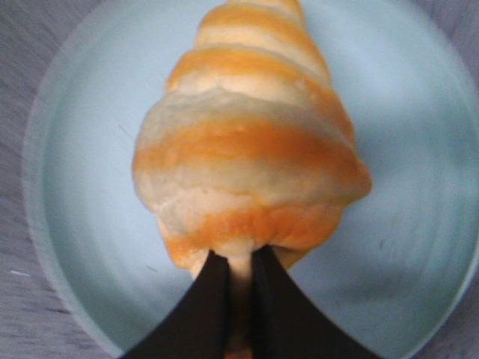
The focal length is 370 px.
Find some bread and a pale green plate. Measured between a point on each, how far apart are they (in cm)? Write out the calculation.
Bread: pixel (247, 164), depth ≈ 9.9 cm
Pale green plate: pixel (391, 274), depth ≈ 17.0 cm
Difference in the image plane ≈ 8.4 cm
Depth difference = 17.0 − 9.9 = 7.1 cm
Distance = √(difference in the image plane² + depth difference²) = √(8.4² + 7.1²) = 11.0 cm
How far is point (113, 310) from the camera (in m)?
0.165
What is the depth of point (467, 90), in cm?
20.0
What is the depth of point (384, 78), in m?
0.193
